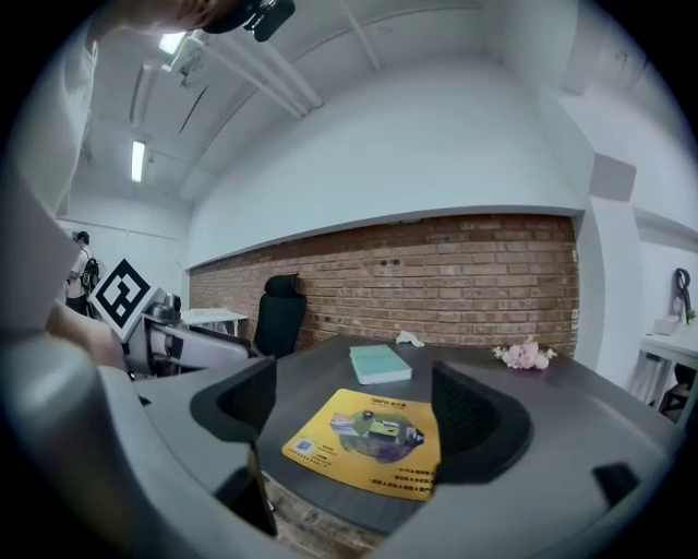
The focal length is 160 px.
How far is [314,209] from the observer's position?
3.326 ft

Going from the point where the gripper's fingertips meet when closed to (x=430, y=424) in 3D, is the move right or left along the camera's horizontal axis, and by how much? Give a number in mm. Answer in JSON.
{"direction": "right", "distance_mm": 178}

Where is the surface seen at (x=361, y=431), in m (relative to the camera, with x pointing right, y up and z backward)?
(0.022, -0.309, -0.265)

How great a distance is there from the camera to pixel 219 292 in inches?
74.10

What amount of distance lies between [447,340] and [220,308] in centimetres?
238.8

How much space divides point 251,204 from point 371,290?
1448 mm

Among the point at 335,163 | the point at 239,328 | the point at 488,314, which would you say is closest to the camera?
the point at 488,314

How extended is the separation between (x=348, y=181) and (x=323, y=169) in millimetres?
266

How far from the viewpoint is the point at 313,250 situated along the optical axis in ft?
3.831

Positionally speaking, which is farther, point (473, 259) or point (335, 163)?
point (335, 163)

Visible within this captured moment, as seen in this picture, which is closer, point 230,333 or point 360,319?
point 360,319

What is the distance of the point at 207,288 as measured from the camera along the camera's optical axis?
2.130 m

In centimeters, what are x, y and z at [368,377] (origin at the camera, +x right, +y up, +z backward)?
(5.2, -29.2, -45.3)

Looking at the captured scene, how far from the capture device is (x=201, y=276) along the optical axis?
2338mm

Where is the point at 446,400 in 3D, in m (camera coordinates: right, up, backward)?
(0.043, -0.054, -0.058)

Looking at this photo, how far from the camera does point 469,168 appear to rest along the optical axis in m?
0.617

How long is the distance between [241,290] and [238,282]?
0.439 feet

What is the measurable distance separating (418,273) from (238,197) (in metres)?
2.058

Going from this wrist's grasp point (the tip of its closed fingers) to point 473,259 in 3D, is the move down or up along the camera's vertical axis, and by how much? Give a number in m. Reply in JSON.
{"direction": "up", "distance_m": 0.160}

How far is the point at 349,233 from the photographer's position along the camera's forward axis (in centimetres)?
104.2

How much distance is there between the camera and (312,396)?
0.387 metres

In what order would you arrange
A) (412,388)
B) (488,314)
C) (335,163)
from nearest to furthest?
(412,388)
(488,314)
(335,163)

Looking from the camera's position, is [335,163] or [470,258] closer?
[470,258]

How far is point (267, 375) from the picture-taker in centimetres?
7.5

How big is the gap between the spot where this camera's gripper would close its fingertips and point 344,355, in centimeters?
63.9

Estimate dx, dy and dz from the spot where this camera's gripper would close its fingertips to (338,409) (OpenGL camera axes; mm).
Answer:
(-22, -258, -228)

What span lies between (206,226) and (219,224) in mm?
650
